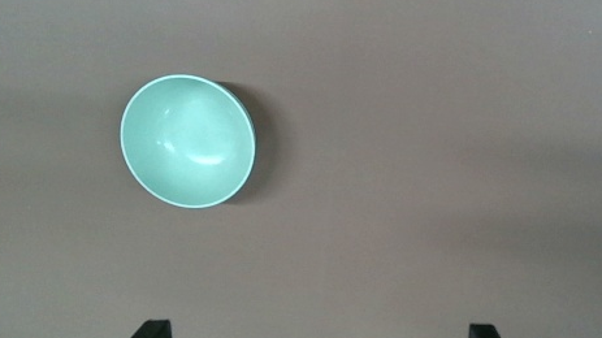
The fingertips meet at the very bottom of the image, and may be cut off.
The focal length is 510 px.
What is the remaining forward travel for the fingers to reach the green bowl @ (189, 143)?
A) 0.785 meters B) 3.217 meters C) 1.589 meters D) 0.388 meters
D) 0.388 meters
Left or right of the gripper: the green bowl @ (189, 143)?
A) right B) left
B) left
